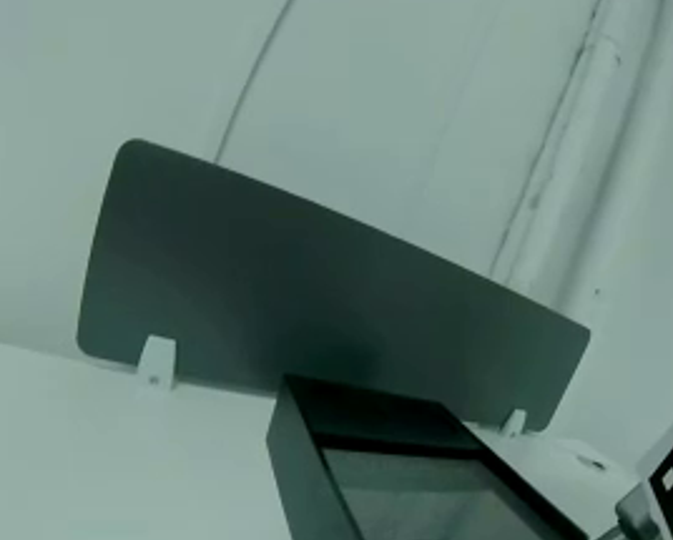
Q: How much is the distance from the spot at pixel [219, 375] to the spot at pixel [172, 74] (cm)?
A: 39.2 centimeters
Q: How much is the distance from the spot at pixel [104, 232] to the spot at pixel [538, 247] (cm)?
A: 62.1 centimeters
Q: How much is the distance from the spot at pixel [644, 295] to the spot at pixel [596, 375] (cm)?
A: 22.8 centimeters
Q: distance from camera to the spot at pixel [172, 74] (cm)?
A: 49.5 centimeters
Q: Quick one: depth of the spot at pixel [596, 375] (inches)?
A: 29.2 inches
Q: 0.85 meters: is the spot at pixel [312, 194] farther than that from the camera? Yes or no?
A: No
